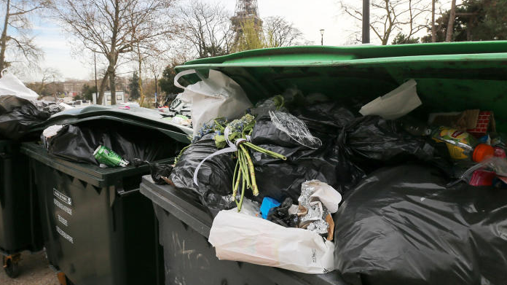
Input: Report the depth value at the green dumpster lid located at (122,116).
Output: Approximately 241cm
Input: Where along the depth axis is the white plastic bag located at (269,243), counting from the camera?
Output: Approximately 131cm
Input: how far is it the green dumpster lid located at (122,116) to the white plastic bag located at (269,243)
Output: Approximately 143cm
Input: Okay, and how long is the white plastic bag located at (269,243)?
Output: Approximately 40cm
